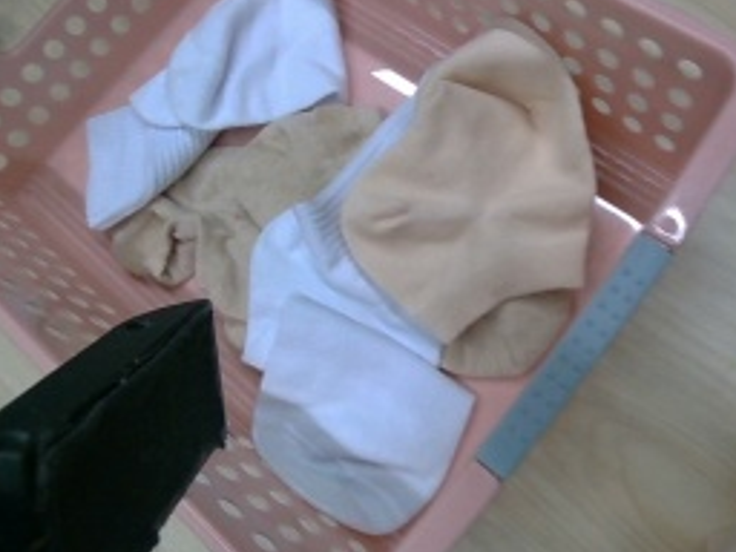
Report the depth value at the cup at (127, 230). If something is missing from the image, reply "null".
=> null
